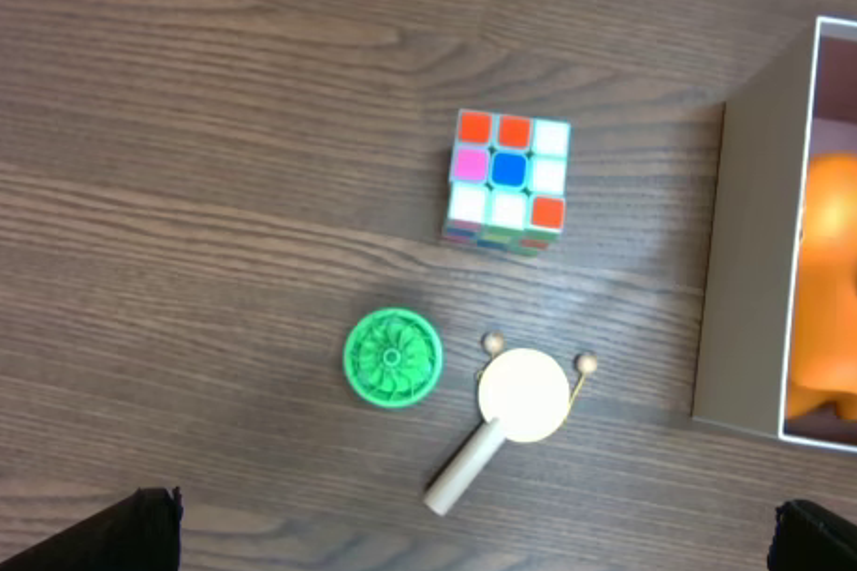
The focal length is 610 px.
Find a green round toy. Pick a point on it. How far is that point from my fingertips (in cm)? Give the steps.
Where the fingertips would meet: pixel (473, 520), depth ≈ 9.5 cm
Green round toy: pixel (392, 347), depth ≈ 31.6 cm
Forward = object depth − fingertip depth = 31.6 − 9.5 = 22.1 cm
Right of the fingertips ≈ -4.5 cm
Down from the fingertips ≈ -1.2 cm
Distance = √(forward² + right² + down²) = √(22.1² + (-4.5)² + (-1.2)²) = 22.6 cm
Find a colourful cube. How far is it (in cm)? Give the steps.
Position in the image: (508, 173)
Edge pixels: (449, 176), (564, 191)
Size in pixels = √((564 − 449)² + (191 − 176)²) = 116 px
Actual size ≈ 5.6 cm
Depth = focal length × actual size / size in pixels = 610 × 5.6 / 116 = 29.4 cm
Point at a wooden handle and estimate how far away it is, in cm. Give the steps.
Position in the image: (483, 444)
Edge pixels: (432, 507), (500, 423)
Size in pixels = √((500 − 432)² + (507 − 423)²) = 108 px
Actual size ≈ 5.6 cm
Depth = focal length × actual size / size in pixels = 610 × 5.6 / 108 = 31.6 cm
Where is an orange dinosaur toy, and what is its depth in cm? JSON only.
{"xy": [848, 302], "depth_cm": 29.1}
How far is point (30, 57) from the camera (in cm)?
34.2
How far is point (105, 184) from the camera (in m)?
0.338
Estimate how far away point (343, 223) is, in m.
0.344
